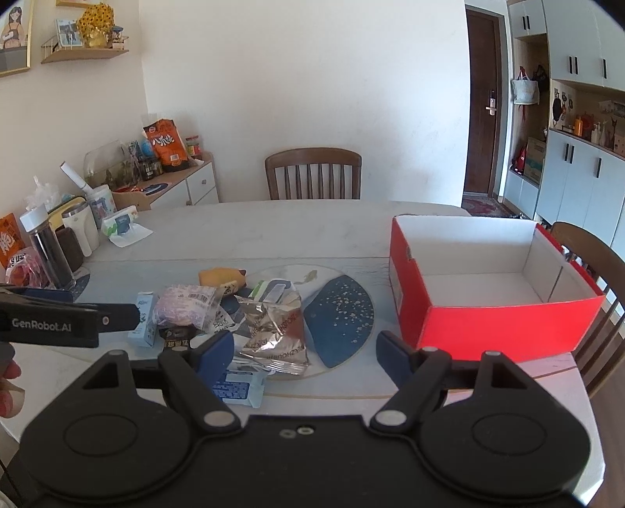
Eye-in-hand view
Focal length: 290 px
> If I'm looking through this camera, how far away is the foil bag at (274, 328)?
0.288 m
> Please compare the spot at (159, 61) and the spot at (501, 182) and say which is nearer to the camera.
the spot at (159, 61)
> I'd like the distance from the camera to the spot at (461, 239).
0.428 m
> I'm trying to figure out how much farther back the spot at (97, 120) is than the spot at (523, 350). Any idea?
0.602 m
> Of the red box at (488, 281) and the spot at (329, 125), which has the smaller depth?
the red box at (488, 281)
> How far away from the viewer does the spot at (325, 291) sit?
0.458 m
